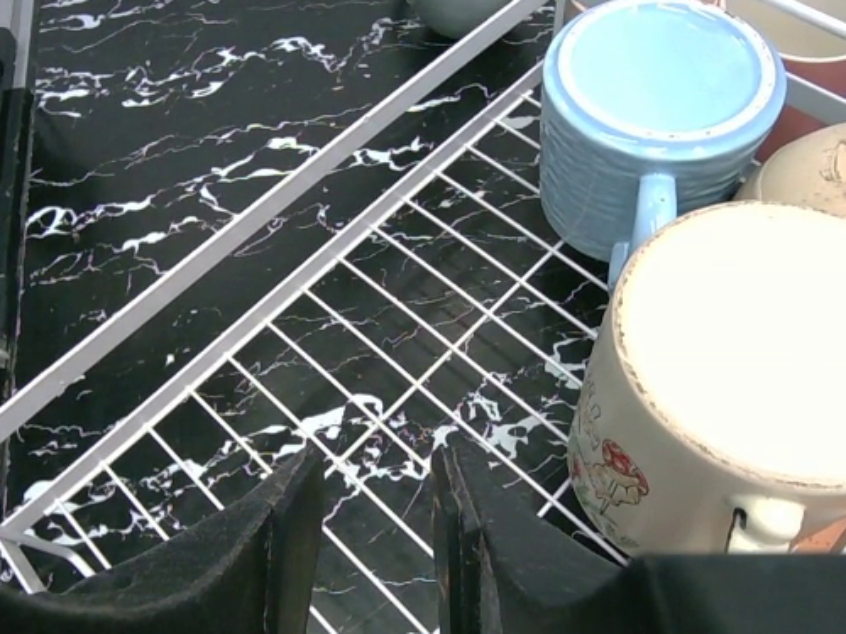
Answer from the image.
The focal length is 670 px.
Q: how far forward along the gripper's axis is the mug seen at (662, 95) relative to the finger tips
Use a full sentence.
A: The mug seen at (662, 95) lies ahead of the gripper tips, along the gripper axis, by 18.5 cm.
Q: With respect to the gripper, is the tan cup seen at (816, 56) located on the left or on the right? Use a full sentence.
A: To reach the tan cup seen at (816, 56), the hand has to go right.
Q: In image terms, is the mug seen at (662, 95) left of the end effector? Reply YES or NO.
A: NO
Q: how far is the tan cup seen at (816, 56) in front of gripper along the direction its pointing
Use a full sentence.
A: The remaining forward travel before the fingers are even with the tan cup seen at (816, 56) is 24.1 cm.
